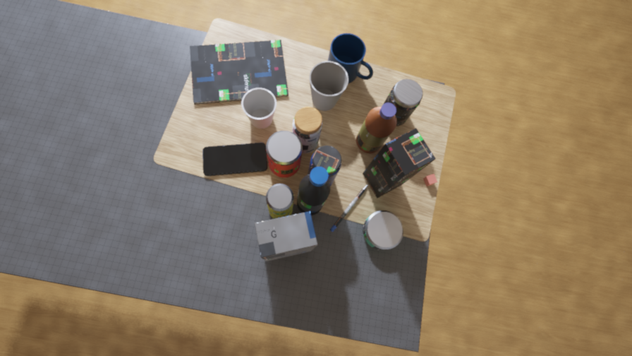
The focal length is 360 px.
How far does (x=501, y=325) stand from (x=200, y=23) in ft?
6.849

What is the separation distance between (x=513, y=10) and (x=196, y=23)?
1.801 metres

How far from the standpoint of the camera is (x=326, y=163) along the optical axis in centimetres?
68.8

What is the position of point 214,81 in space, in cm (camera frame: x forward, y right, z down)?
(85.8, -24.4, -23.2)

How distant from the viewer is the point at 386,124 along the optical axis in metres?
0.721

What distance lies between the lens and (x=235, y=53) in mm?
883

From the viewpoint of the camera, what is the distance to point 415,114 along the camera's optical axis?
890 mm

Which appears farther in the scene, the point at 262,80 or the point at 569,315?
the point at 569,315

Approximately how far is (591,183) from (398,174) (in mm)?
1721

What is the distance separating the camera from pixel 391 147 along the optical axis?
645 mm

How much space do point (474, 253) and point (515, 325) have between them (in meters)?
0.355

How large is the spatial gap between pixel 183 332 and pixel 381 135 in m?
1.252

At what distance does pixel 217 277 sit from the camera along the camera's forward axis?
752mm

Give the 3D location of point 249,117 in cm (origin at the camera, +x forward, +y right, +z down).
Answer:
(77.9, -14.6, -13.2)

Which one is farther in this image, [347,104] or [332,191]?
[347,104]

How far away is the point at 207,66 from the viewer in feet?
2.844

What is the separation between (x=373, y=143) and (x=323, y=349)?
1094mm

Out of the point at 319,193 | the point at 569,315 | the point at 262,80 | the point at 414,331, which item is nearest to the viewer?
the point at 319,193

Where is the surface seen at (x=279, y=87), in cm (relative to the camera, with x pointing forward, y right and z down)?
(86.9, -8.9, -22.2)

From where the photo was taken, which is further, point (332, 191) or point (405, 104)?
point (332, 191)

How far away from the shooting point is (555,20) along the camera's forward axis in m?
2.083

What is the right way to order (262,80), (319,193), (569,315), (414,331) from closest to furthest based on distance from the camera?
(319,193) < (414,331) < (262,80) < (569,315)

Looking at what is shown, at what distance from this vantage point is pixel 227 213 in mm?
789
